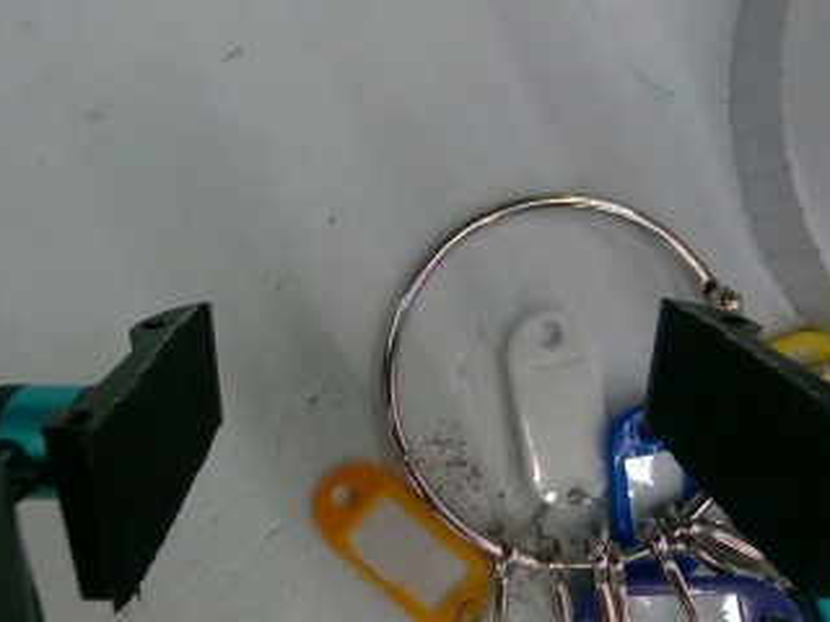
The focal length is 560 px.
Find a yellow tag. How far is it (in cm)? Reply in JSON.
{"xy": [382, 529], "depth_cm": 13.3}
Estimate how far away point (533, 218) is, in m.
0.133
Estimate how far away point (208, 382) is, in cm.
9.3
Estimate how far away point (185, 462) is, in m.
0.083
